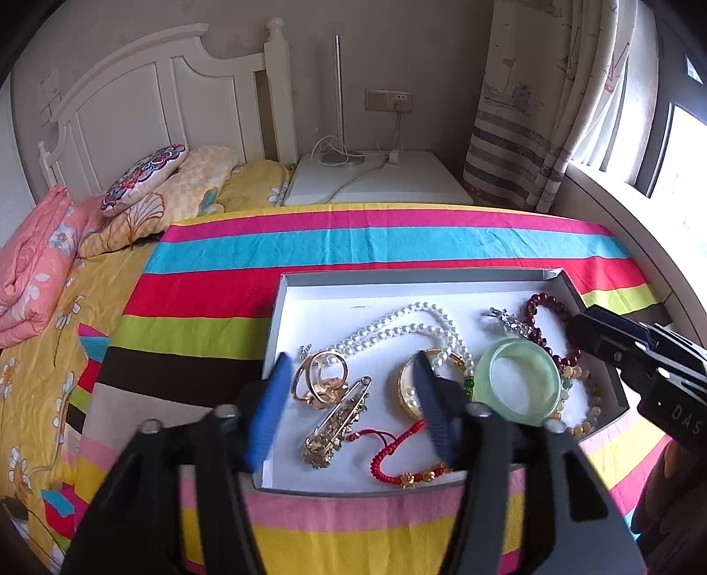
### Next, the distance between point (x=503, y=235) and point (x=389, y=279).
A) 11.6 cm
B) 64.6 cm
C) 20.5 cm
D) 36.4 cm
C

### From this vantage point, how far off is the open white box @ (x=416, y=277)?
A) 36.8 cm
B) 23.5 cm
B

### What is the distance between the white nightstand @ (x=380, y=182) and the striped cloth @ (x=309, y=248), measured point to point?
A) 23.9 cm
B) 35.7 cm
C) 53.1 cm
C

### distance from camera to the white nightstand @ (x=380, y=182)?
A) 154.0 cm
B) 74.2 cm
B

